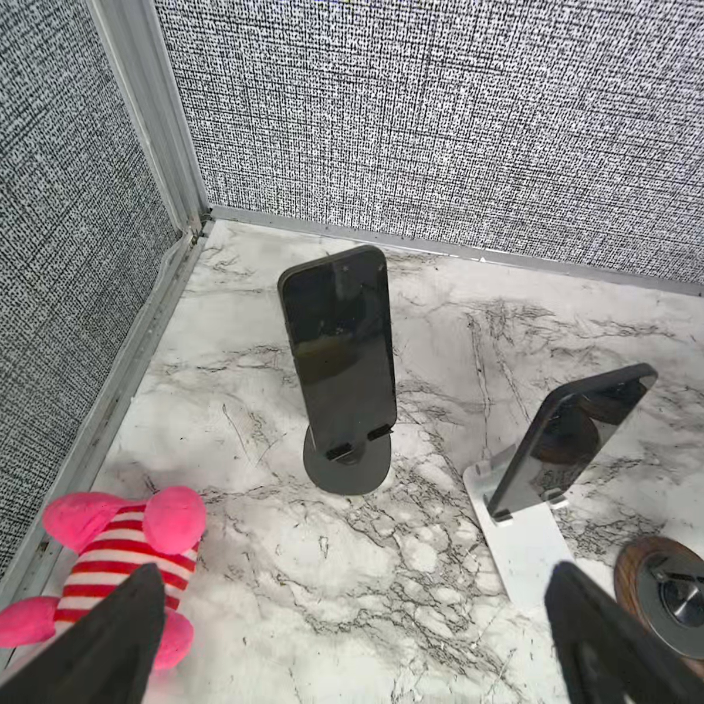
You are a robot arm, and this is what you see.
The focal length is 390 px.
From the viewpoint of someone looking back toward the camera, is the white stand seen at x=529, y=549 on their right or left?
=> left
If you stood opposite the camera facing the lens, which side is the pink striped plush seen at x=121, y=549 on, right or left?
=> right
